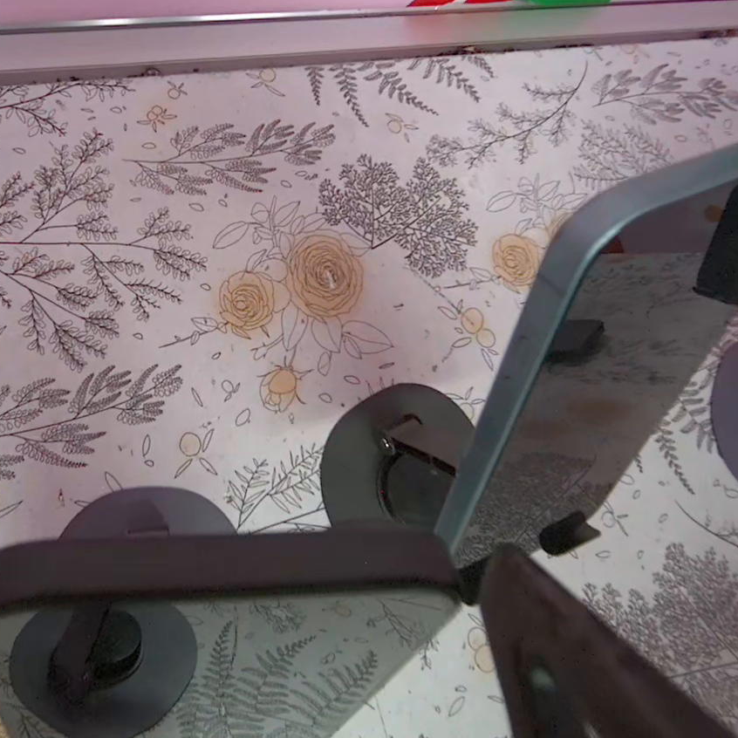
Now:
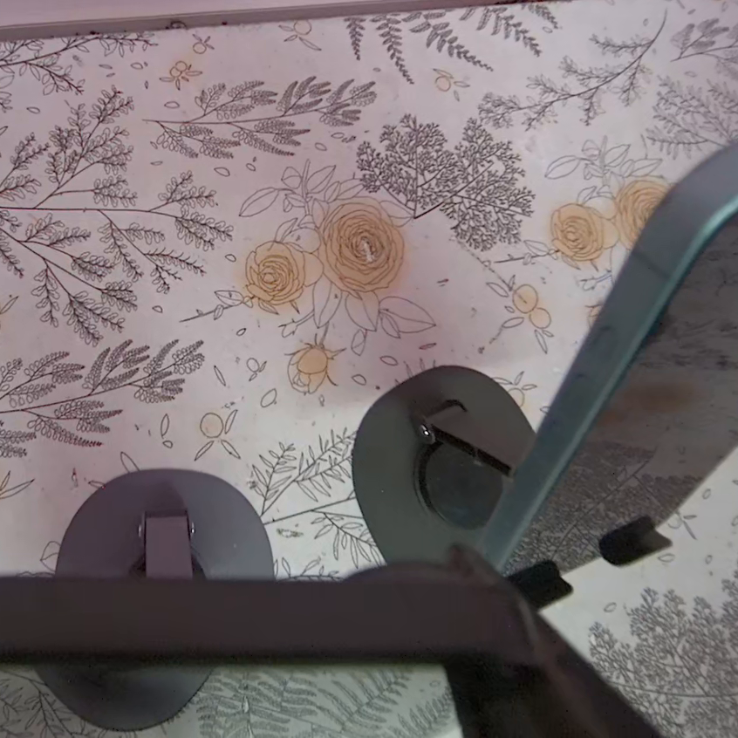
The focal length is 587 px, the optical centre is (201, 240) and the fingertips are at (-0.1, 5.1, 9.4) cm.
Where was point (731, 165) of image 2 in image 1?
[606, 204]
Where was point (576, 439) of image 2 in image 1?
[505, 433]
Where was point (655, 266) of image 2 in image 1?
[555, 287]
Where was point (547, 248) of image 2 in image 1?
[490, 274]
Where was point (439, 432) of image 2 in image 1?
[399, 444]
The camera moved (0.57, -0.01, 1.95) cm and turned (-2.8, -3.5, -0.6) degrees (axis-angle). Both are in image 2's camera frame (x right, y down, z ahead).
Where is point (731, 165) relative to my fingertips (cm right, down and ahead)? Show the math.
In image 1: (606, 204)
Lens distortion: small
With the camera's turn undone = (606, 204) rotated by (2.8, 3.5, 0.6) degrees = (664, 177)
Shift in x = 664 - 731 = -67 px
Pixels from centre = 664 - 201 = 463 px
Depth = (focal length · move right - pixels from centre · move ahead) / shift = (587 · 0.57 - 463 · 1.95) / (-67) = (334.59 - 902.85) / (-67) = -568.26 / (-67) = 8.5 cm
Right of the camera = (x - centre x) · depth / focal length = (731 - 201) · 8.5 / 587 = 7.7 cm
Down from the camera = (y - centre y) · depth / focal length = (165 - 240) · 8.5 / 587 = -1.1 cm
Offset = (right, down, depth) - fingertips = (7.7, -1.1, 8.5) - (-0.1, 5.1, 9.4) = (7.8, -6.2, -0.9) cm
If I closed now, would that point be between the fingertips? no
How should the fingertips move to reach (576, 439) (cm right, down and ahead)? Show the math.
In image 1: (505, 433)
Lens distortion: small
With the camera's turn undone = (505, 433) rotated by (2.8, 3.5, 0.6) degrees = (545, 411)
Shift in x = 545 - 576 = -31 px
Pixels from centre = 545 - 201 = 344 px
Depth = (focal length · move right - pixels from centre · move ahead) / shift = (587 · 0.57 - 344 · 1.95) / (-31) = (334.59 - 670.8) / (-31) = -336.21 / (-31) = 10.8 cm
Right of the camera ≈ 6.9 cm
Down from the camera ≈ 3.4 cm
Offset = (right, down, depth) - fingertips = (6.9, 3.4, 10.8) - (-0.1, 5.1, 9.4) = (7.0, -1.7, 1.4) cm
If I closed now, would that point be between the fingertips? no
